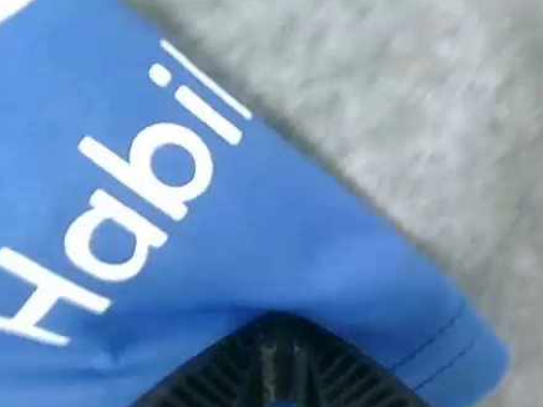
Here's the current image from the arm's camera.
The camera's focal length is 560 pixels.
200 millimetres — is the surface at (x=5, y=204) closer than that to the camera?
Yes
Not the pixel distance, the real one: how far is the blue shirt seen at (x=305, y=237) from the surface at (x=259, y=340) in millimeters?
Around 23 millimetres
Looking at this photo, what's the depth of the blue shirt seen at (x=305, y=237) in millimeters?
Around 112 millimetres
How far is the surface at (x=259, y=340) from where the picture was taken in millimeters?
Around 114 millimetres
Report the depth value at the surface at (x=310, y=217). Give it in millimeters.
Around 112 millimetres
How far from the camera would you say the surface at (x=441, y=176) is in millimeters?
Around 119 millimetres
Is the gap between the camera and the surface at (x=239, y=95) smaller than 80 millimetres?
No
